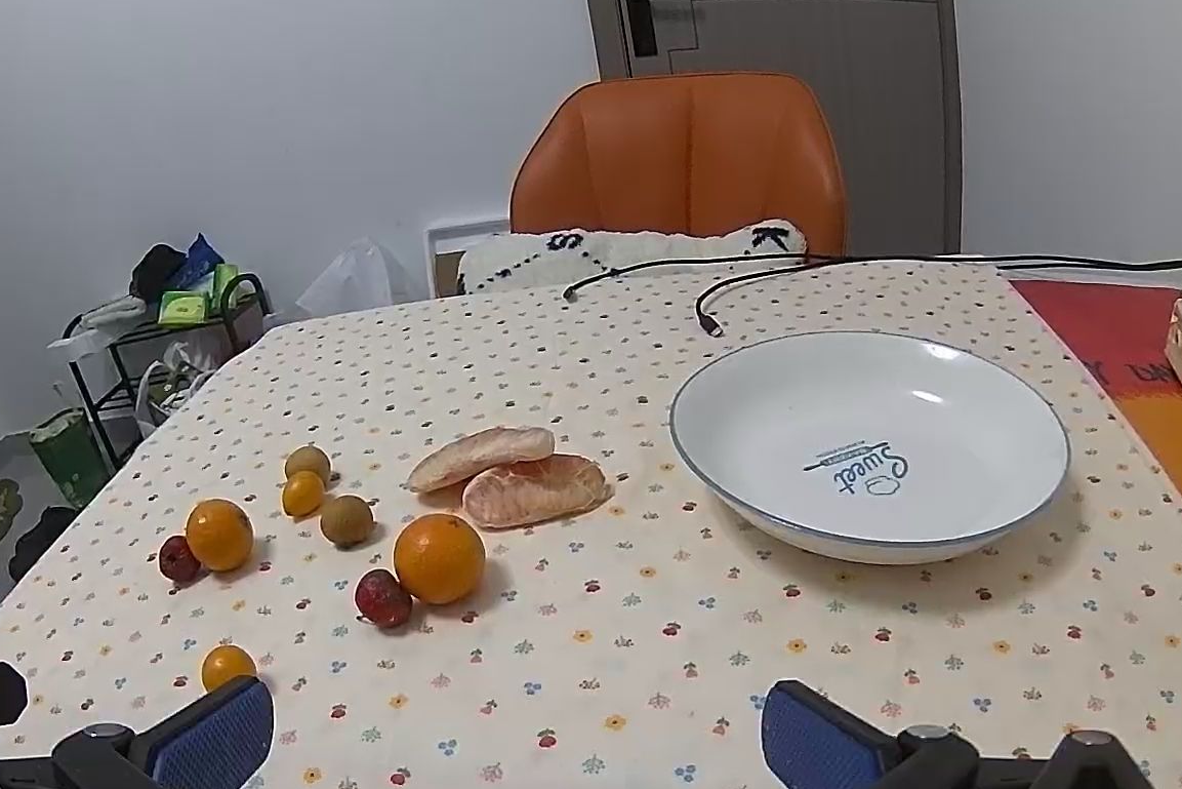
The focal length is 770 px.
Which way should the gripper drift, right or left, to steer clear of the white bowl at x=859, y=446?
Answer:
Left
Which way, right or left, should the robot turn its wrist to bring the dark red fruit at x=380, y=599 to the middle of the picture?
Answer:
Left
